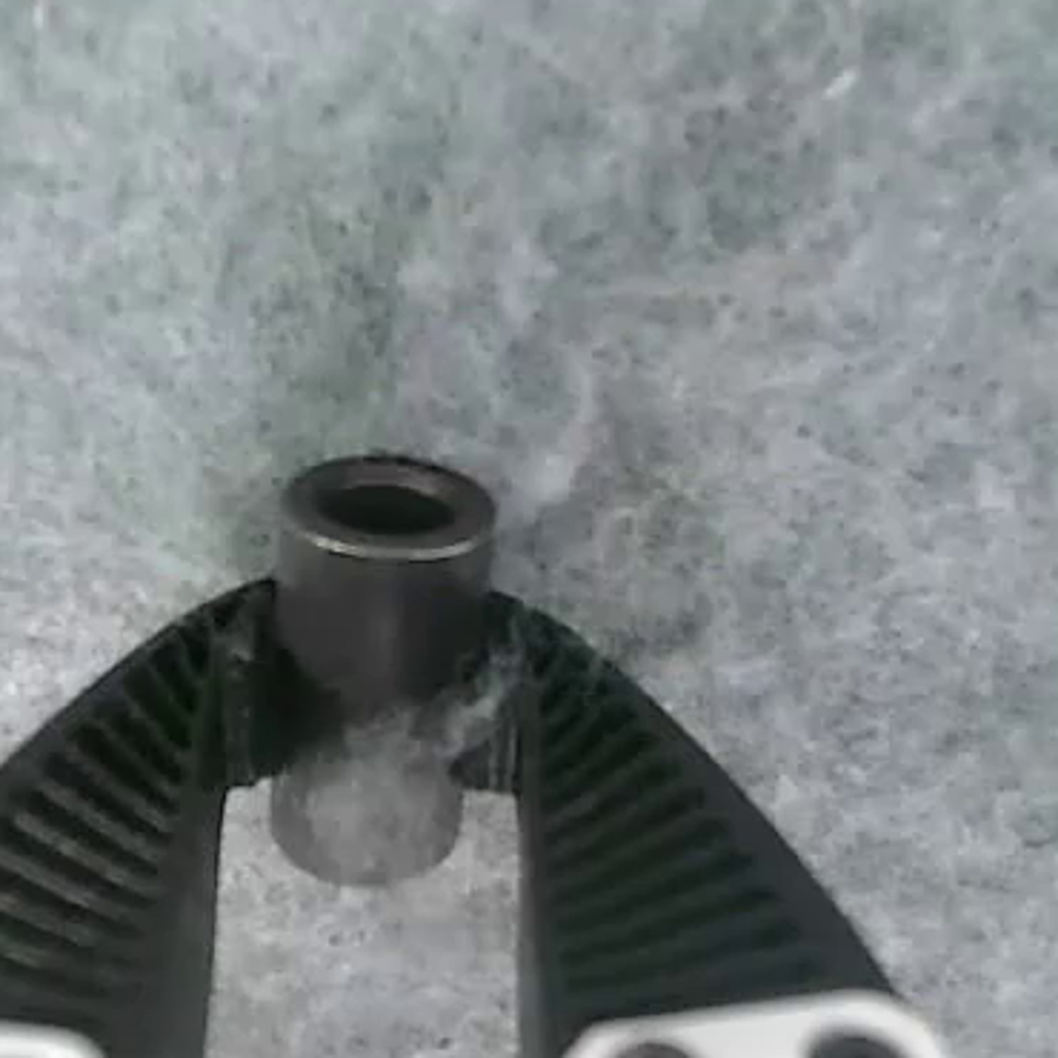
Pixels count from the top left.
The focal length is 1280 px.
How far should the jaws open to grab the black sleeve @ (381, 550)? 0.018 m
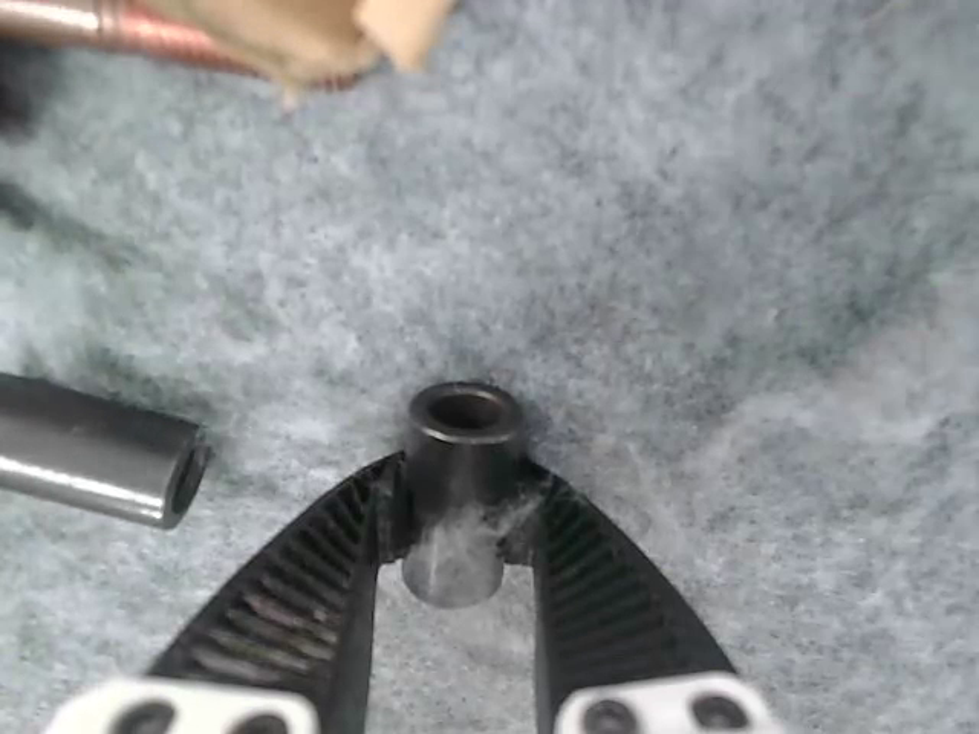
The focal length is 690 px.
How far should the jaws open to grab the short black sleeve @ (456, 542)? 0.021 m
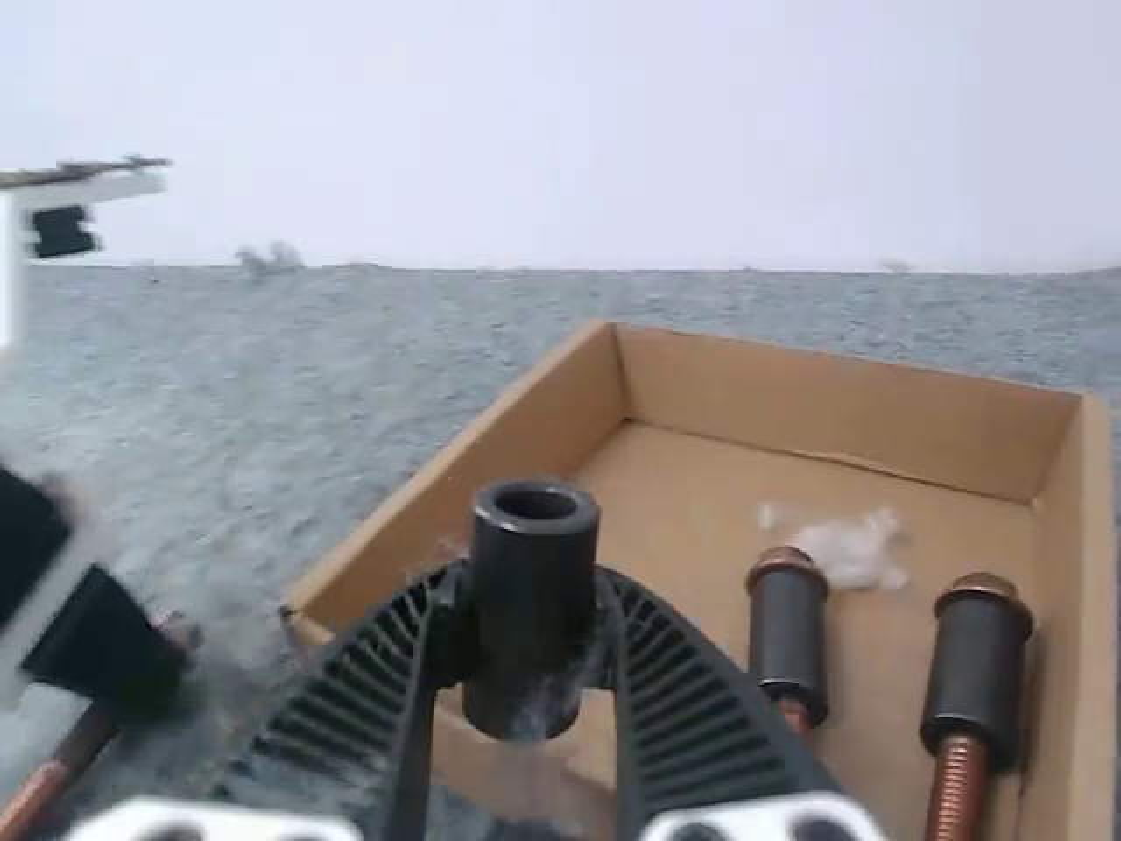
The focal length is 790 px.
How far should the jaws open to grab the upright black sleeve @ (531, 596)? 0.017 m
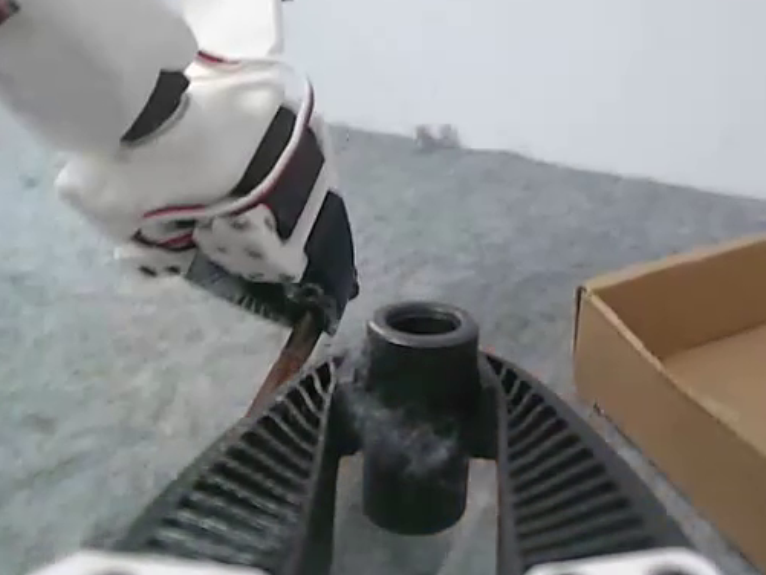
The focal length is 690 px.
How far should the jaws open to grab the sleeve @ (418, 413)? 0.021 m
